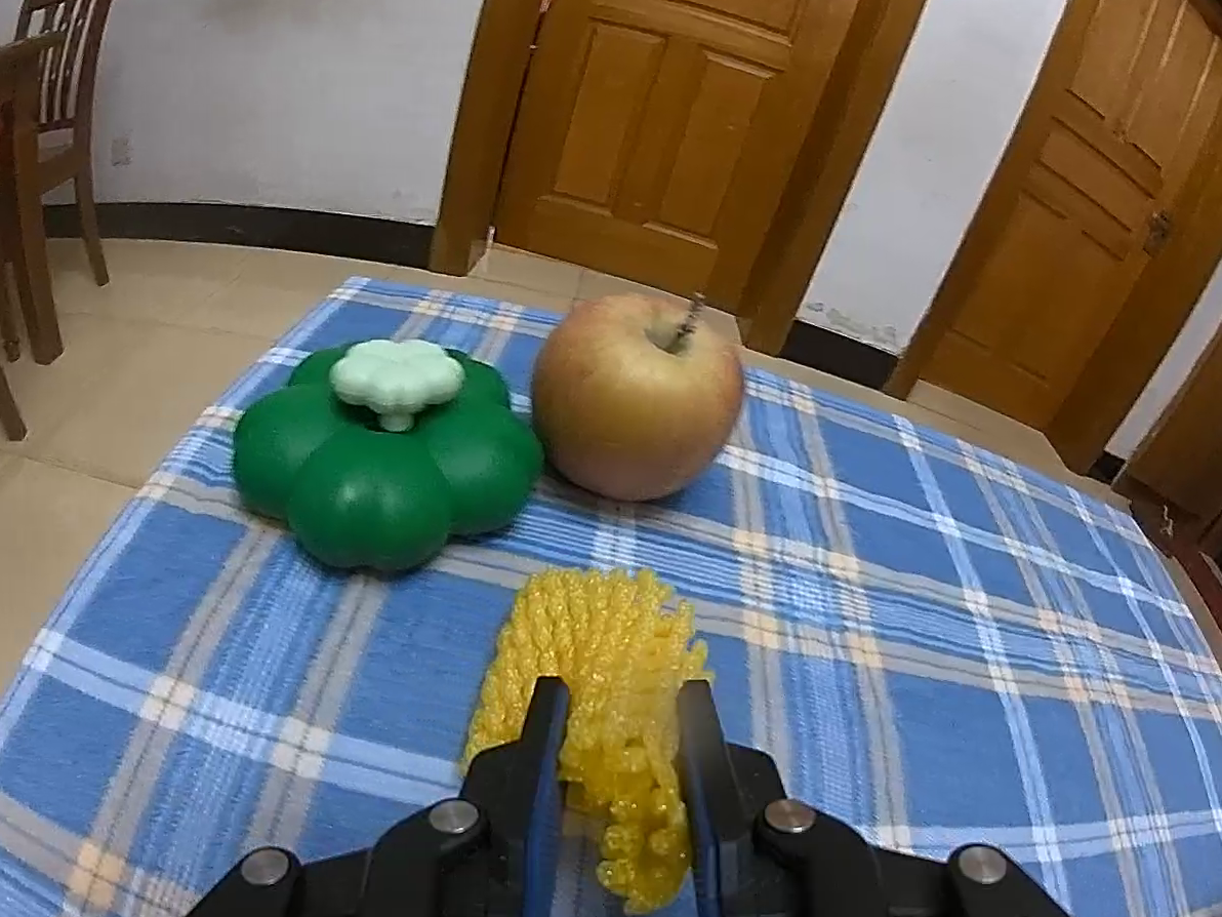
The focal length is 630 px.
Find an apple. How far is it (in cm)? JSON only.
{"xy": [635, 387], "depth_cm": 17.7}
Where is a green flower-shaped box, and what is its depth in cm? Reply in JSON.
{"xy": [361, 493], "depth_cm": 15.1}
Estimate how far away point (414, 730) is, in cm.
13.5
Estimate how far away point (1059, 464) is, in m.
1.908
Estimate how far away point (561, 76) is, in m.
1.397
